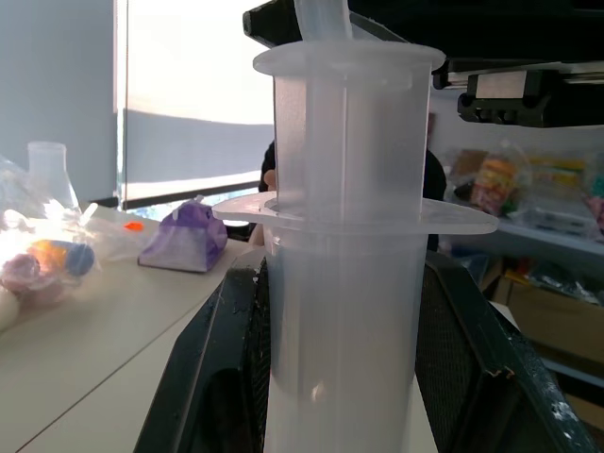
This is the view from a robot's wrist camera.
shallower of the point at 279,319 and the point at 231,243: The point at 279,319.
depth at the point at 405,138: 0.073 m.
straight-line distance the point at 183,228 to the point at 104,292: 0.130 m.
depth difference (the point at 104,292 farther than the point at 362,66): 0.367 m.
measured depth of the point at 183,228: 0.514 m.
